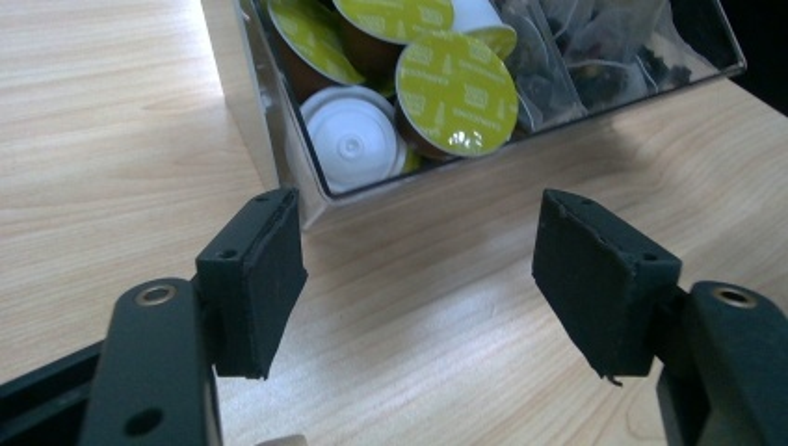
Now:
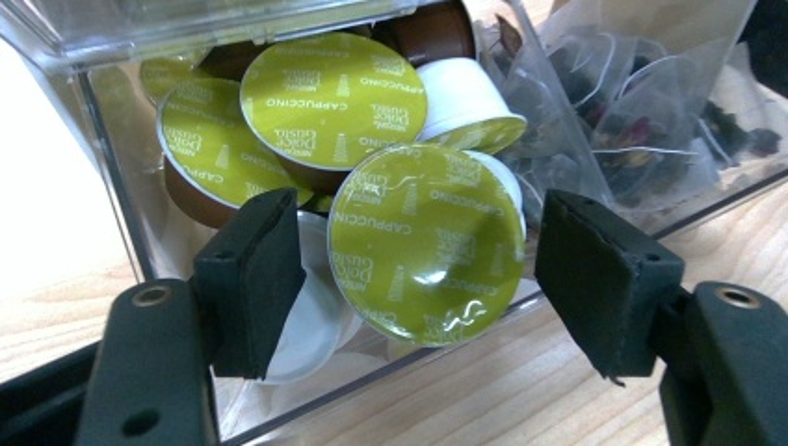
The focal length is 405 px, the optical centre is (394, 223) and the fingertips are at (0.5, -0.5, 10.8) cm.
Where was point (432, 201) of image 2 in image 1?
[460, 67]
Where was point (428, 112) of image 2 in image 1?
[454, 17]
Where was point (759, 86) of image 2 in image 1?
[679, 38]
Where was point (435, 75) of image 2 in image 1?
out of view
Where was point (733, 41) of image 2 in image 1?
[663, 2]
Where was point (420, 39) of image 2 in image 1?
out of view
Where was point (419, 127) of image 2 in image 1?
[449, 24]
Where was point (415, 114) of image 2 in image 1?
[446, 15]
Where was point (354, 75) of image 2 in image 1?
out of view
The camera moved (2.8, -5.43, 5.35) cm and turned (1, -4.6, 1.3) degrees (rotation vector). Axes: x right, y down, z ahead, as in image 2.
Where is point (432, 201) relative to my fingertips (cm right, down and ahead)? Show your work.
Same point in image 1: (460, 67)
Lens distortion: small
Without the rotation = (460, 67) rotated by (-1, 4.6, -1.3) degrees = (490, 71)
Parallax in y = 71 - 201 = -130 px
Pixels from centre = 71 - 223 = -152 px
Depth = (focal length * move down - pixels from centre * move ahead) / parallax = (405 * (-5.43) - (-152) * 5.35) / (-130) = (-2199.15 - (-813.2)) / (-130) = -1385.95 / (-130) = 10.7 cm
Right of the camera = (x - centre x) * depth / focal length = (432 - 394) * 10.7 / 405 = 1.0 cm
Down from the camera = (y - centre y) * depth / focal length = (201 - 223) * 10.7 / 405 = -0.6 cm
Offset = (right, down, depth) - fingertips = (1.0, -0.6, 10.7) - (0.5, -0.5, 10.8) = (0.5, -0.1, -0.1) cm
Between the fingers? yes
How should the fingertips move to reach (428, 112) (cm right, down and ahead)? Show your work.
Same point in image 1: (454, 17)
Lens distortion: small
Without the rotation = (454, 17) rotated by (-1, 4.6, -1.3) degrees = (482, 21)
Parallax in y = 21 - 112 = -91 px
Pixels from centre = 21 - 223 = -202 px
Depth = (focal length * move down - pixels from centre * move ahead) / parallax = (405 * (-5.43) - (-202) * 5.35) / (-91) = (-2199.15 - (-1080.7)) / (-91) = -1118.45 / (-91) = 12.3 cm
Right of the camera = (x - centre x) * depth / focal length = (428 - 394) * 12.3 / 405 = 1.0 cm
Down from the camera = (y - centre y) * depth / focal length = (112 - 223) * 12.3 / 405 = -3.4 cm
Offset = (right, down, depth) - fingertips = (1.0, -3.4, 12.3) - (0.5, -0.5, 10.8) = (0.5, -2.9, 1.5) cm
Between the fingers? no
